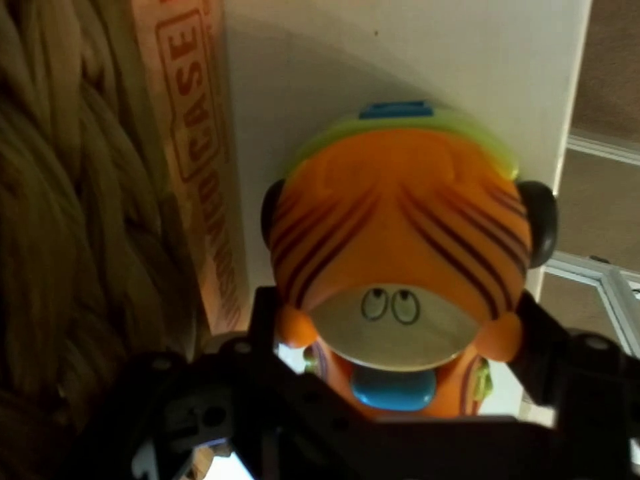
How far is the orange toy car located at column 395, row 193 to the spot at pixel column 140, row 429?
=> 85 mm
So how far away from us is the orange toy car located at column 395, row 193 in this picture?
=> 134 mm
Give me the range from the camera to the spot at pixel column 387, row 344.
=> 134 mm
how far away is the spot at pixel column 599, row 225 from the camera in this shot
=> 1094 mm
How far does the camera sit from the spot at pixel column 140, row 429?
=> 90 mm
